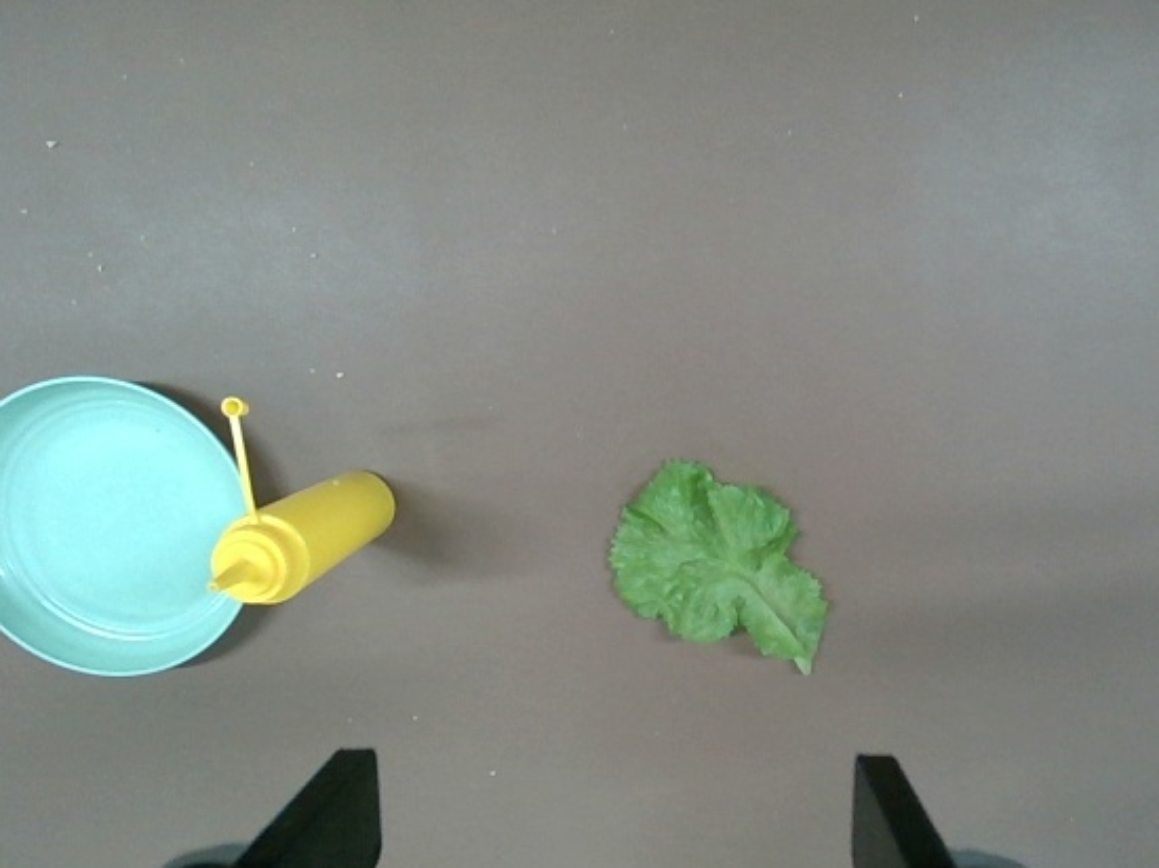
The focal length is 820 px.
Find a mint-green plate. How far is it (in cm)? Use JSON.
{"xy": [116, 489], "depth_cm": 53.6}
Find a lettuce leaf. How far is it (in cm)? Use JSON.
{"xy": [698, 559], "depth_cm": 54.1}
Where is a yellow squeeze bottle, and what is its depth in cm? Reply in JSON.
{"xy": [289, 542], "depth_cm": 40.6}
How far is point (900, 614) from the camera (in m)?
0.559
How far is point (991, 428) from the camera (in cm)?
53.8
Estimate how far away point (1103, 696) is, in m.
0.570
